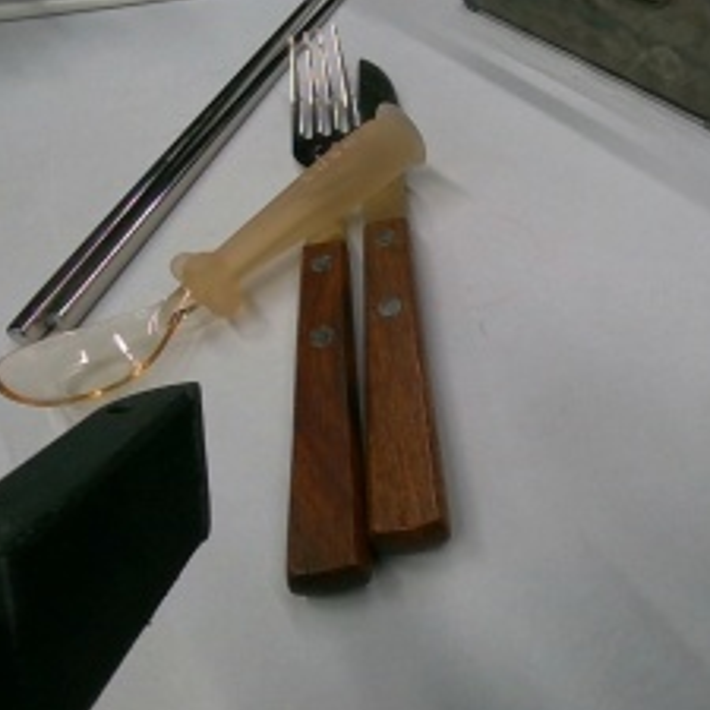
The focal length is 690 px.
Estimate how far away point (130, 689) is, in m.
0.128
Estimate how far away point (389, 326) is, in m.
0.166
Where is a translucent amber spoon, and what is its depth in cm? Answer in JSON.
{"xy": [89, 361], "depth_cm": 17.1}
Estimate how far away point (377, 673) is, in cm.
12.6
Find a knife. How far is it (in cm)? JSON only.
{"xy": [405, 478], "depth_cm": 13.9}
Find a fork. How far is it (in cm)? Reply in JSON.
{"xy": [329, 560], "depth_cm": 13.1}
